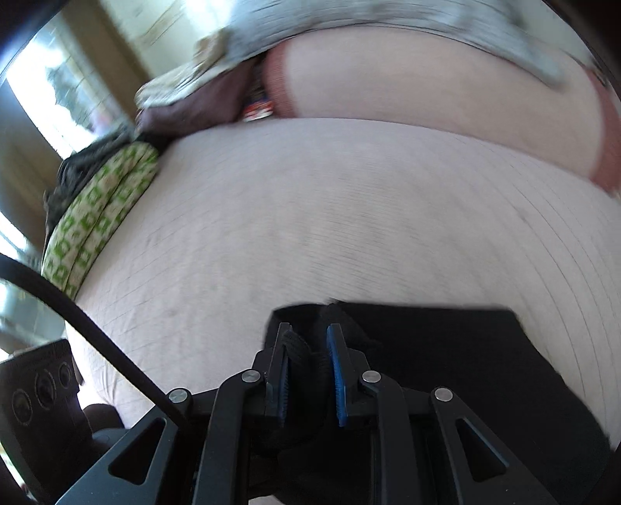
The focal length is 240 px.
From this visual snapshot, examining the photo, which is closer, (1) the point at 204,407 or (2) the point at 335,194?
(1) the point at 204,407

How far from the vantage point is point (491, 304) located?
0.140 metres

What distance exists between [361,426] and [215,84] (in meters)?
0.645

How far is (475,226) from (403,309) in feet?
0.366

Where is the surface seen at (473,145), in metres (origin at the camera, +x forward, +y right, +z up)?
(0.249, 0.240, 0.175)

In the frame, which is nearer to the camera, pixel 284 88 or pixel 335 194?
pixel 335 194

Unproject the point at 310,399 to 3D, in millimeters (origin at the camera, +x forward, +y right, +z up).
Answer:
(90, 2, -56)

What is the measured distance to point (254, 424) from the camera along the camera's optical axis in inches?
2.44

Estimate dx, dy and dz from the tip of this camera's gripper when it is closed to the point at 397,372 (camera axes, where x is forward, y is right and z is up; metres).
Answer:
(0.009, 0.058, -0.032)

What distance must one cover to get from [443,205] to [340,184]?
114 millimetres

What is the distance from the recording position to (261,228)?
0.249 meters

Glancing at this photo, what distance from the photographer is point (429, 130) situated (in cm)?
29.2

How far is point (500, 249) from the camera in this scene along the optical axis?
0.159 meters

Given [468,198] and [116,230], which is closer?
[468,198]

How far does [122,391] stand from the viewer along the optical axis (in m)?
0.176

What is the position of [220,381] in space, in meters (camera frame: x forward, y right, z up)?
(0.167, -0.069, -0.091)

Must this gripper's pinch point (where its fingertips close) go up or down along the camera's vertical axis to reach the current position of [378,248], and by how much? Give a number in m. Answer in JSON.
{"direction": "up", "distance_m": 0.052}

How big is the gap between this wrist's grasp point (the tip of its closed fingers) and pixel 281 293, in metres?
0.074

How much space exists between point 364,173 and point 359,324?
0.584 ft

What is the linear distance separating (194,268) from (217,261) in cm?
3.2

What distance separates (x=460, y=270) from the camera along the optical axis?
0.534 feet

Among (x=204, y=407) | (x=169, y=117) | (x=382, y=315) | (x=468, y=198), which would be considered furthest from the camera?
(x=169, y=117)

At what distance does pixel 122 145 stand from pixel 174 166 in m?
0.177

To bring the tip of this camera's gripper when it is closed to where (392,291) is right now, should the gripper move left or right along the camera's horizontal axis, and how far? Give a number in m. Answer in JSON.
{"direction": "right", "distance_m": 0.064}

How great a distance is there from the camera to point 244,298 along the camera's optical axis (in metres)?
0.206

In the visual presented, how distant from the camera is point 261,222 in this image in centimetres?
25.5

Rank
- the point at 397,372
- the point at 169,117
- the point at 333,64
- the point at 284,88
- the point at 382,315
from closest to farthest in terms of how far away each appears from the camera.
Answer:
the point at 397,372 < the point at 382,315 < the point at 333,64 < the point at 284,88 < the point at 169,117
